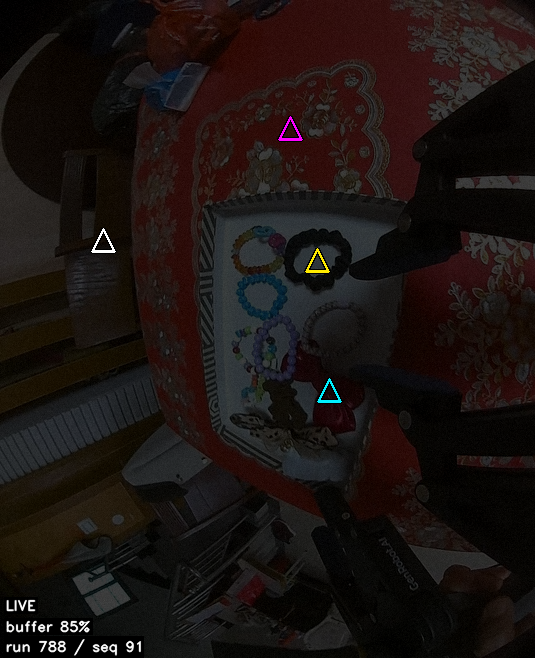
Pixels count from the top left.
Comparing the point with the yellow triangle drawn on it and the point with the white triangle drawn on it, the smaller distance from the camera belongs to the point with the yellow triangle drawn on it.
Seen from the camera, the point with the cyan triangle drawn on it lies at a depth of 24.4 cm.
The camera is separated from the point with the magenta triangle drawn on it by 21.7 cm.
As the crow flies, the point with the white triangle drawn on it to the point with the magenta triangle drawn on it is 74.3 cm.
